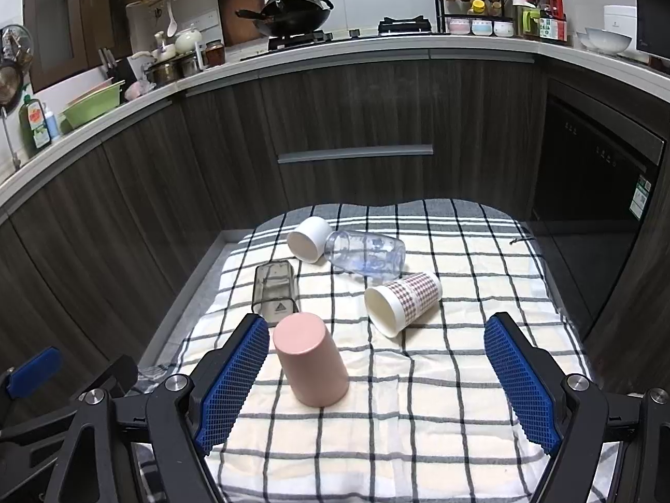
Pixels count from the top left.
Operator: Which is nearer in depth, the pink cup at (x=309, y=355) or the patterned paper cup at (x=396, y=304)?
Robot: the pink cup
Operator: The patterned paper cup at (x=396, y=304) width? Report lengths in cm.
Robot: 5.9 cm
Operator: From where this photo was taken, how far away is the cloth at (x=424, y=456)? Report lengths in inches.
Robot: 11.1 in
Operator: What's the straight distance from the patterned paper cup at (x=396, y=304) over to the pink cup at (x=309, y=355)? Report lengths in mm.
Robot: 137 mm
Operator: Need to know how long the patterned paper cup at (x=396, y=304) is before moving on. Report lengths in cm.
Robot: 10.7 cm
